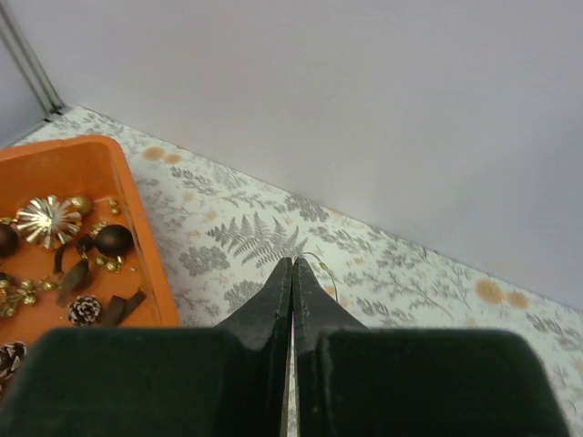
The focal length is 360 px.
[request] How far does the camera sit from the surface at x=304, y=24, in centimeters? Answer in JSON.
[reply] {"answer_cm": 39.7}
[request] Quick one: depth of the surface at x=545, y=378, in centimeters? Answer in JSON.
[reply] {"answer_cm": 3.1}
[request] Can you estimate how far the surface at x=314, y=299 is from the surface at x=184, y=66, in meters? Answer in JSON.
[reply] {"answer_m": 0.527}
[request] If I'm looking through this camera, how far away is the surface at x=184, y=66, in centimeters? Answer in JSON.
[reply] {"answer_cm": 52.8}
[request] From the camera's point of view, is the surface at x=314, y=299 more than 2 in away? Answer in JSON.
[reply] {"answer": true}
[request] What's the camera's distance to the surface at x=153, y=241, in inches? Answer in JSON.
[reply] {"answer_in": 16.3}
